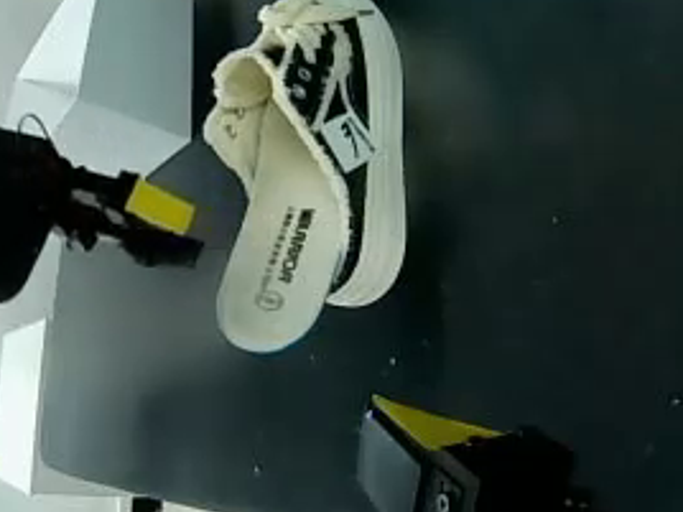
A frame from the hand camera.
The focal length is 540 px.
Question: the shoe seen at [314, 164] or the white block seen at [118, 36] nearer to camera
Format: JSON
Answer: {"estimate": "shoe"}

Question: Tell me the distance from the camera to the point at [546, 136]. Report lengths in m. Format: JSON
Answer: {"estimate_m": 0.293}

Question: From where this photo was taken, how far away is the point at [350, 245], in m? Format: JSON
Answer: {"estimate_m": 0.320}

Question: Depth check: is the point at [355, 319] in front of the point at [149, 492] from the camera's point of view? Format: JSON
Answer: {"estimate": true}

